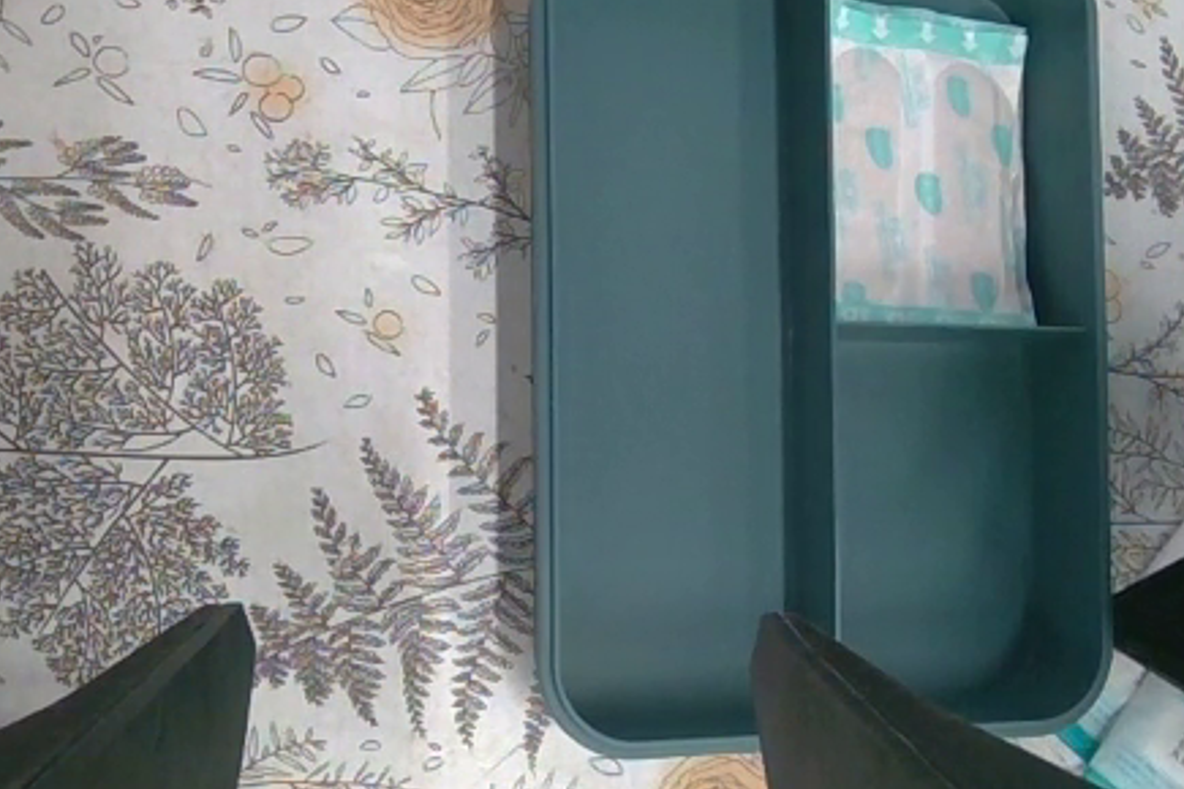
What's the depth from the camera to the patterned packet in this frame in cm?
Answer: 32.7
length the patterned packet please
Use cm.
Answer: 8.8
